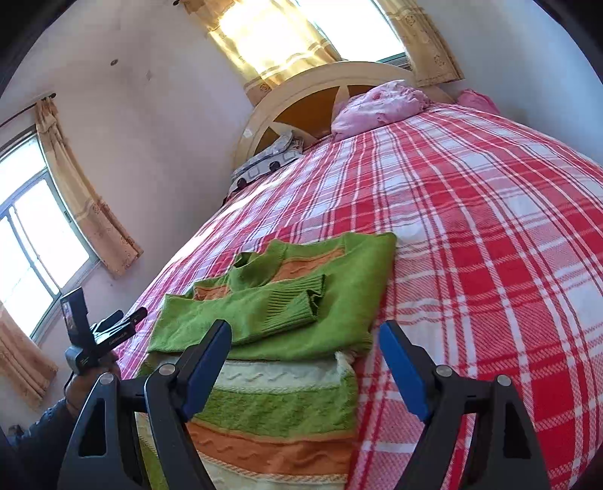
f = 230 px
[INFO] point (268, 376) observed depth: 0.201 m.
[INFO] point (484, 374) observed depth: 0.106 m.
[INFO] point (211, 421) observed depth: 0.177 m.
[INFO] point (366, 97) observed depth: 1.034 m.
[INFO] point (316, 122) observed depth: 1.451 m.
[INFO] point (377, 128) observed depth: 0.960 m.
